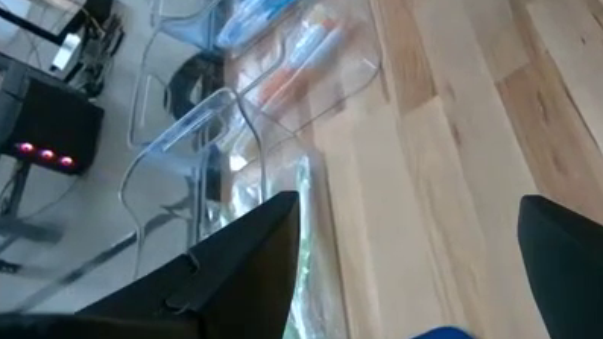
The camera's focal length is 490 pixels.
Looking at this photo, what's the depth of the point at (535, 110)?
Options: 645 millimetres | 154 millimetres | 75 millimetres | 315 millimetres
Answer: 315 millimetres
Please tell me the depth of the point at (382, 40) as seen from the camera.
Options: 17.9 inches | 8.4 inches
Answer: 17.9 inches
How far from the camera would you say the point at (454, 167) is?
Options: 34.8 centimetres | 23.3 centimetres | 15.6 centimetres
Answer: 34.8 centimetres
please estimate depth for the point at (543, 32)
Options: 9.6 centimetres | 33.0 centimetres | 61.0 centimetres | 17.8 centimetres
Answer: 33.0 centimetres
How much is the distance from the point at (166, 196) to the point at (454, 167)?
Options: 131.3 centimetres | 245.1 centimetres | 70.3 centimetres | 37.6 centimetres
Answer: 245.1 centimetres
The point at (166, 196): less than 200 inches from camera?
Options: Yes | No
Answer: Yes
